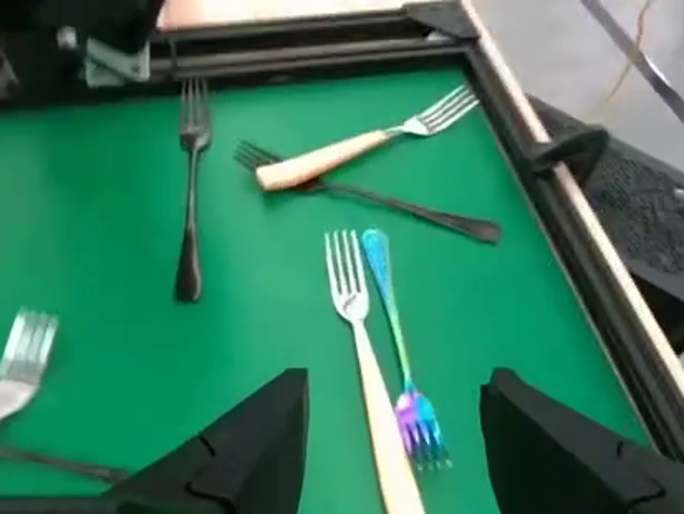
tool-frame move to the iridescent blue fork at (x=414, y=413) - 3.3 cm to the right / 11.9 cm down / 18.2 cm forward
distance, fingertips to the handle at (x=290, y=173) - 33.0 cm
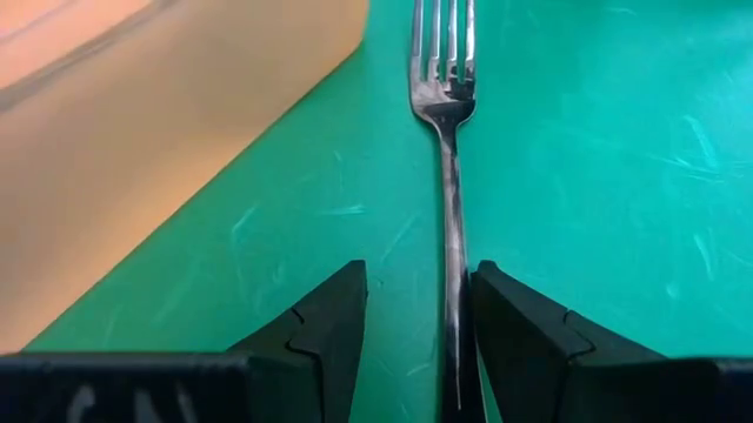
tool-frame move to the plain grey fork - 1.3 cm to the right / 4.6 cm up / 5.0 cm forward
